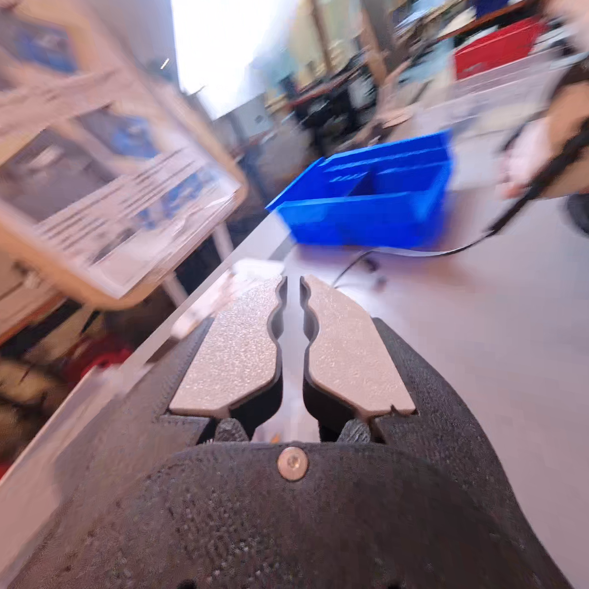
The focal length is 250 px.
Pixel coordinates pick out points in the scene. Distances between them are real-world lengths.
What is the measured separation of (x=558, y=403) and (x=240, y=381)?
28.4cm

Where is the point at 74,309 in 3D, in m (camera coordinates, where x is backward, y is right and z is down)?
(-1.308, -1.165, 0.082)

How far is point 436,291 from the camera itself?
0.333m

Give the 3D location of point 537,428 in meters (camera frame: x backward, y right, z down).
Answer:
(-0.203, 0.199, 0.110)

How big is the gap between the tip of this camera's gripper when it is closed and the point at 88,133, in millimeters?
373

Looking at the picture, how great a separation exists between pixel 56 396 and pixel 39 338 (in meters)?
0.976

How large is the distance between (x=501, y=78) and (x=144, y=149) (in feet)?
3.248

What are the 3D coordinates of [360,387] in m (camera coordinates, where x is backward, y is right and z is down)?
(-0.069, 0.019, 0.026)

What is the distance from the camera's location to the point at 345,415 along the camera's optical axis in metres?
0.066

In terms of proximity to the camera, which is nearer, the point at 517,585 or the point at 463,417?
the point at 517,585

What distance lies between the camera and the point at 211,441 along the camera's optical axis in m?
0.061

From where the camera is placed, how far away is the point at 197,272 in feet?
6.617

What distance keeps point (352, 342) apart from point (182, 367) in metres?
0.055

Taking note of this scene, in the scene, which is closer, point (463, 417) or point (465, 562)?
point (465, 562)

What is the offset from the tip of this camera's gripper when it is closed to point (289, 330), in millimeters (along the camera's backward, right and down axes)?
(-242, -8, 66)

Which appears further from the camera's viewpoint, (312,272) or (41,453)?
(312,272)

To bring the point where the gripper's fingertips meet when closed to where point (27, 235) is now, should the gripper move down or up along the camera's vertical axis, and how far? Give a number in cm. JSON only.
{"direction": "up", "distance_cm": 5.3}

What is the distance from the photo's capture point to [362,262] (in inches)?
17.04

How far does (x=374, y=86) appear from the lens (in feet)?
14.395

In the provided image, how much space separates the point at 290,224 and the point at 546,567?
52.3 cm

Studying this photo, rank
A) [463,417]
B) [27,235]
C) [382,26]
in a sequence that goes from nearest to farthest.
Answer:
[463,417] < [27,235] < [382,26]

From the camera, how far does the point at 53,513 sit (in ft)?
1.045

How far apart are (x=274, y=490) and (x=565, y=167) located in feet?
0.891

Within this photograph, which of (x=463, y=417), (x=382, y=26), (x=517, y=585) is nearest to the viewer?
(x=517, y=585)

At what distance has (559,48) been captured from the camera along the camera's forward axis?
76.4 cm

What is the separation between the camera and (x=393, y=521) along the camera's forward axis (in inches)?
1.67

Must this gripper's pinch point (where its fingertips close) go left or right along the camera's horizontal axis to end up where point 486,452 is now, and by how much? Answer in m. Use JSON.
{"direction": "right", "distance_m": 0.043}
